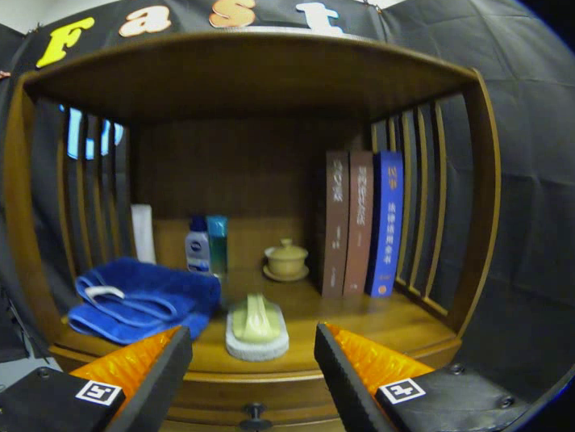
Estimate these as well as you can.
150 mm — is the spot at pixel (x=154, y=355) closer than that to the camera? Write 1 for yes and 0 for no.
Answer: 1
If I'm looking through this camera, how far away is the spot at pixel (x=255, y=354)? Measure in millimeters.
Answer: 245 mm
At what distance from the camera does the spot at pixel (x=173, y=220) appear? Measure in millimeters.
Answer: 534 mm
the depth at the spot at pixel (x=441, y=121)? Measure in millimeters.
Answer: 326 mm
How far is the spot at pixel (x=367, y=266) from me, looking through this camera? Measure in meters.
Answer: 0.427 m
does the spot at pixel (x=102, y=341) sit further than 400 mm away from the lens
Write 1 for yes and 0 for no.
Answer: 0
